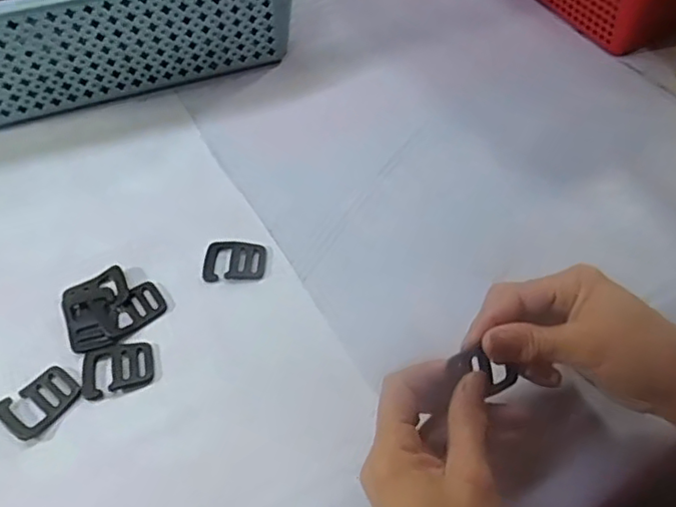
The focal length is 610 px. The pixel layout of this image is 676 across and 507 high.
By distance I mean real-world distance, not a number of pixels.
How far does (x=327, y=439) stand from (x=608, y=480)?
0.16 meters

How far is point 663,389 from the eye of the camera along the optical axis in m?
0.30

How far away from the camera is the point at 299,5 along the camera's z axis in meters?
0.64

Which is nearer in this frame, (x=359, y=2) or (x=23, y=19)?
(x=23, y=19)

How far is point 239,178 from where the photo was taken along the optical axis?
0.49 m

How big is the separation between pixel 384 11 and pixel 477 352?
16.49 inches

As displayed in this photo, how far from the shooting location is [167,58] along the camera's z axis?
52.9 centimetres

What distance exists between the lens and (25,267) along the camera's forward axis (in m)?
0.45

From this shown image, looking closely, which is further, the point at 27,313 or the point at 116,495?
the point at 27,313

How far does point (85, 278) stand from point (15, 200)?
0.10 meters

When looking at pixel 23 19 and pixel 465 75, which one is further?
pixel 465 75

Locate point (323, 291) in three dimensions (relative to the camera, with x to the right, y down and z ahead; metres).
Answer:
(-0.009, 0.026, 0.424)

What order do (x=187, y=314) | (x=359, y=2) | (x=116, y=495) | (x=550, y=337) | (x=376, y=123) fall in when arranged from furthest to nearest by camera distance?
(x=359, y=2) → (x=376, y=123) → (x=187, y=314) → (x=116, y=495) → (x=550, y=337)

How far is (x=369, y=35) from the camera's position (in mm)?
599

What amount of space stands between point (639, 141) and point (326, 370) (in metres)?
0.33

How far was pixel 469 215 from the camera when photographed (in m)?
0.47

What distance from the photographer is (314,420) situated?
0.36m

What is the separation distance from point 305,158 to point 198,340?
0.577ft

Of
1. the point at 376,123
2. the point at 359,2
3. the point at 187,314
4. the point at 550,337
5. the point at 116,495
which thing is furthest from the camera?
the point at 359,2

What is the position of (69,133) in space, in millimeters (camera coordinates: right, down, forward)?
(-229, -102, 534)

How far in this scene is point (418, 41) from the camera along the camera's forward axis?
583mm

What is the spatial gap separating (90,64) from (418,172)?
28.2cm

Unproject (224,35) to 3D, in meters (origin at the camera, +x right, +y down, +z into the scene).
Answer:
(-0.097, -0.187, 0.529)
